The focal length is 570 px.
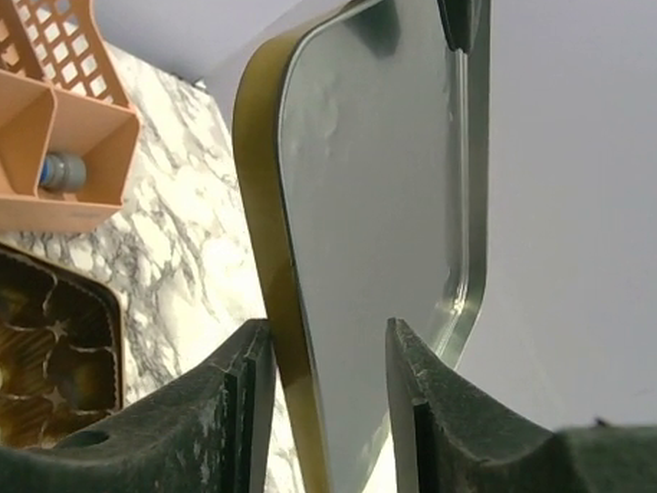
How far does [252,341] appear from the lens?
0.406 feet

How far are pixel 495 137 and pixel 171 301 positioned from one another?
422mm

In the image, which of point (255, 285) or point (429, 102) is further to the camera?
point (255, 285)

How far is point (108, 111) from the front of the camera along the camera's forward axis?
0.440m

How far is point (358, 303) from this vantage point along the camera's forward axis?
180 millimetres

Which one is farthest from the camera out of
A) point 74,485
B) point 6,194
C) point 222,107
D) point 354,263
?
point 222,107

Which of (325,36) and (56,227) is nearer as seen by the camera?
(325,36)

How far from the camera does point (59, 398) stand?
1.067 feet

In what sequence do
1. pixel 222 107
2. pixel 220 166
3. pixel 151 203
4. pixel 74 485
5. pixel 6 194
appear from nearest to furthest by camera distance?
pixel 74 485 → pixel 6 194 → pixel 151 203 → pixel 220 166 → pixel 222 107

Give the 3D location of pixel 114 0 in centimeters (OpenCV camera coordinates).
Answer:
(-25.4, -29.2, 68.1)

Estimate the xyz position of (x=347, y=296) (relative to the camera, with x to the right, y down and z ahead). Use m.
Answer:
(0.006, 0.015, 0.171)

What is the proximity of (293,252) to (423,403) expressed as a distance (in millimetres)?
43

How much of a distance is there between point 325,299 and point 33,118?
32.4 cm

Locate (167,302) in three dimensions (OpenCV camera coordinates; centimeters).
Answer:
(-14.7, 5.1, 52.0)

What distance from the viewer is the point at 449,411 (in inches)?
3.28

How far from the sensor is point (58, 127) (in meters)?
0.431

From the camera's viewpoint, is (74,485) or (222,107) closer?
(74,485)

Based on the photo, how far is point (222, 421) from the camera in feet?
0.292

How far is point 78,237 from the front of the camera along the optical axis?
46.6 centimetres

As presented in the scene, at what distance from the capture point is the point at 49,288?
353 mm

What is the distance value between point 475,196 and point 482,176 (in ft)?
0.036

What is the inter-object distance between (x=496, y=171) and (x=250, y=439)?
2.044ft

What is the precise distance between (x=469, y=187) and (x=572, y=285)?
41.9cm
